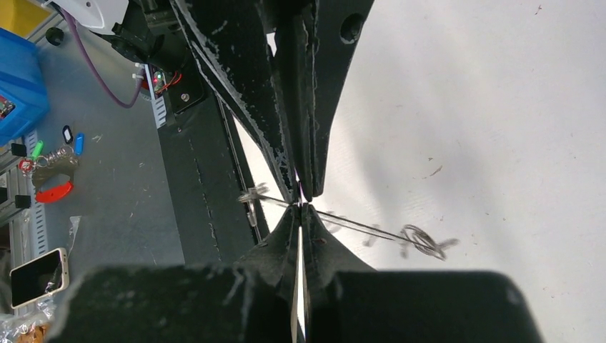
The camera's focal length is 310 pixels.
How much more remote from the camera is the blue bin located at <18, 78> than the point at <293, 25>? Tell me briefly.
21.7 in more distance.
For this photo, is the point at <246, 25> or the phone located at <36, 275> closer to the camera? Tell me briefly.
Closer: the point at <246, 25>
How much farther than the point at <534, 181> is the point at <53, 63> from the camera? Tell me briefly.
14.8 in, approximately.
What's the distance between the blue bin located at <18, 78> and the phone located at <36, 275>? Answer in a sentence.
It's about 16.2 in.
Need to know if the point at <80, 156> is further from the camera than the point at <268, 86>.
Yes.
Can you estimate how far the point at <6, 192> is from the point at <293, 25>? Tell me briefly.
Just about 36.4 in.
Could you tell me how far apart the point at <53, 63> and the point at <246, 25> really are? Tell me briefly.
roughly 34.1 in
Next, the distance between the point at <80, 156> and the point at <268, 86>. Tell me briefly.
Looks like 27.0 in.
